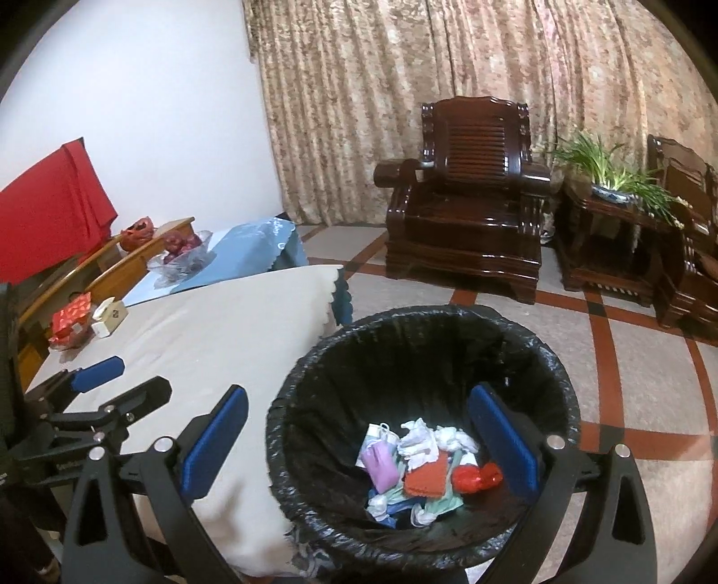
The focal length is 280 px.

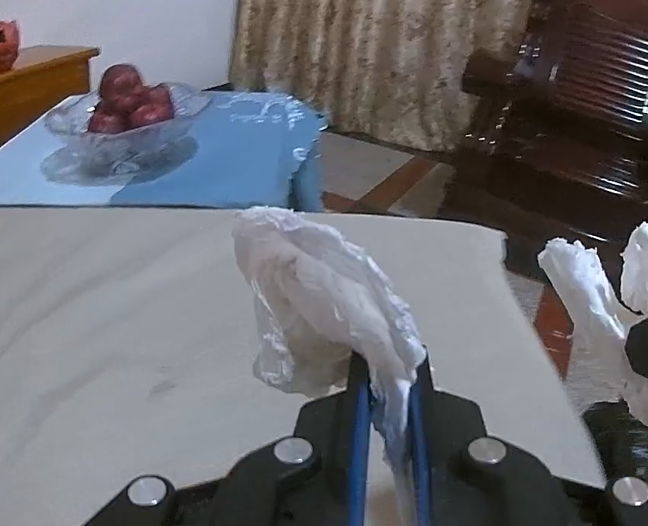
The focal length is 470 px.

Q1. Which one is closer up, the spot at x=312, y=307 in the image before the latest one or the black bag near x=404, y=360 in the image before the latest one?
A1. the black bag near x=404, y=360 in the image before the latest one

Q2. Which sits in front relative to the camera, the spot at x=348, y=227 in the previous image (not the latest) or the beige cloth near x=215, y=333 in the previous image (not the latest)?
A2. the beige cloth near x=215, y=333 in the previous image (not the latest)

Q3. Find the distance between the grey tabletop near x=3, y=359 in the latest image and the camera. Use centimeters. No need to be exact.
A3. approx. 34 cm

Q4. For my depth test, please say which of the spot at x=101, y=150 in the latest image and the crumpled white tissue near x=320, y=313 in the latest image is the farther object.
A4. the spot at x=101, y=150 in the latest image

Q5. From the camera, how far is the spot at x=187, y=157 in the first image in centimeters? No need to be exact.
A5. approx. 158 cm

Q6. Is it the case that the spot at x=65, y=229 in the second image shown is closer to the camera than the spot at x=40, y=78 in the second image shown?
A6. yes

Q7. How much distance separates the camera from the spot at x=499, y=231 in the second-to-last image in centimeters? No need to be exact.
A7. approx. 105 cm

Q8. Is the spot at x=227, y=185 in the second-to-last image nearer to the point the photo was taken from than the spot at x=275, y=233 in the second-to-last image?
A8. no

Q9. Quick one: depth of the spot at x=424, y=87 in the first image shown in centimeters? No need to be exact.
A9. approx. 141 cm

